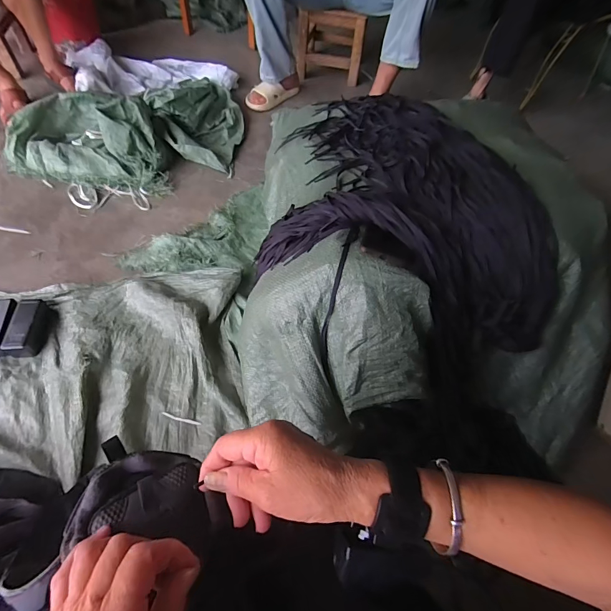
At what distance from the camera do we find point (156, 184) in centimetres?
120.5

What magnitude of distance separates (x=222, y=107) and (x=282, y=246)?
42.31 inches

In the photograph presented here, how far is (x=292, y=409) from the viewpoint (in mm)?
689

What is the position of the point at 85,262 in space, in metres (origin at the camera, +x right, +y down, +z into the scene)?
(-0.618, -0.120, 1.013)

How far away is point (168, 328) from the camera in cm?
90.4

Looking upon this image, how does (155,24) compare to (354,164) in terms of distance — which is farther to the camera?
(155,24)

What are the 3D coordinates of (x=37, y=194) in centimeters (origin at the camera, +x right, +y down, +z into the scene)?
(-86.9, -35.9, 116.8)

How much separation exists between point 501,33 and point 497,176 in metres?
1.187

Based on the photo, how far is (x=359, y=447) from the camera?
0.605 metres

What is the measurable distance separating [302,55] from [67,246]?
1.338 metres

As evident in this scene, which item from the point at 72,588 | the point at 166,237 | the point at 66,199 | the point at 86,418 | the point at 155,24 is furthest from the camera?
the point at 155,24

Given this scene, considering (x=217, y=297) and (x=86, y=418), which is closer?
(x=86, y=418)

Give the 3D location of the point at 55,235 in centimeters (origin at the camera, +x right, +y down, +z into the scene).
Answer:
(-74.7, -20.9, 107.5)

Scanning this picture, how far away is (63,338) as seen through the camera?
865 mm

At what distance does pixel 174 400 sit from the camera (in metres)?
0.807

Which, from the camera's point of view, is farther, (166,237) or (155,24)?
(155,24)

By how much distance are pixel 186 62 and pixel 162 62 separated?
0.358 feet

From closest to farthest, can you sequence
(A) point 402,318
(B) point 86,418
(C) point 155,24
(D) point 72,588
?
1. (D) point 72,588
2. (A) point 402,318
3. (B) point 86,418
4. (C) point 155,24

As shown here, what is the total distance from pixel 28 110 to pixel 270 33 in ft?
2.897

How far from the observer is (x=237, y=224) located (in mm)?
1125

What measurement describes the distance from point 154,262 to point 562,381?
1.054 meters

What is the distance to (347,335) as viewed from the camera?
0.587m

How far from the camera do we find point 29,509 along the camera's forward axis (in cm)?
63.0
